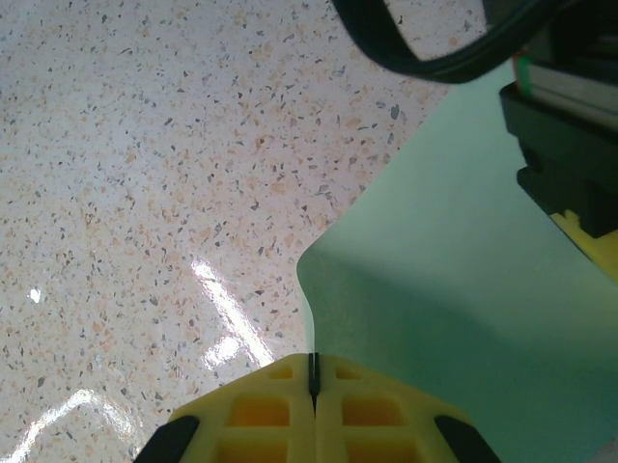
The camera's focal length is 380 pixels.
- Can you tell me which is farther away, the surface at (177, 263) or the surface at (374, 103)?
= surface at (177, 263)
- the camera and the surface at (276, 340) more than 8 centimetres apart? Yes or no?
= Yes.
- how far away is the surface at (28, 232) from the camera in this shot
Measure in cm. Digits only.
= 18.6
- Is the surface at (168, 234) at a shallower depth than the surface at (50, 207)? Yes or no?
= Yes.
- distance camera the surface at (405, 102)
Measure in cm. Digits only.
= 13.0
